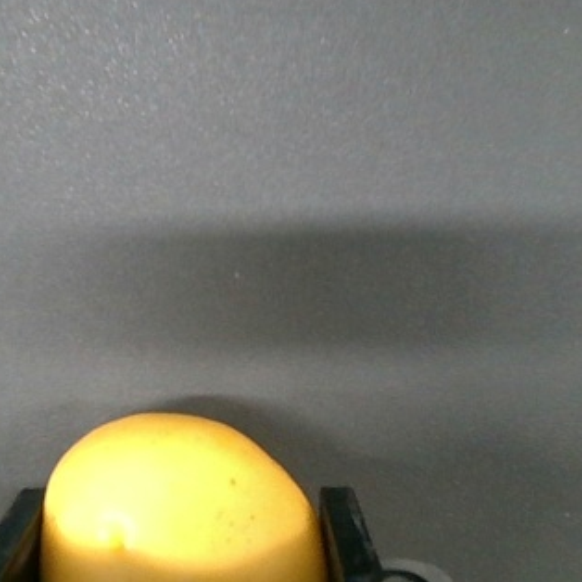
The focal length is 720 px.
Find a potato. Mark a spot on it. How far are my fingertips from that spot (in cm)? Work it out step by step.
Where the fingertips would meet: at (188, 553), depth ≈ 16.4 cm
Potato: at (175, 562), depth ≈ 12.5 cm
Ahead = object depth - fingertip depth = 12.5 - 16.4 = -3.9 cm
Right of the fingertips ≈ 0.0 cm
Down from the fingertips ≈ -1.3 cm
Total distance = √(ahead² + right² + down²) = √((-3.9)² + 0.0² + (-1.3)²) = 4.1 cm
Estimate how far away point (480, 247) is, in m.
0.163
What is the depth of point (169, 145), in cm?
15.9
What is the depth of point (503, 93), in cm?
15.8
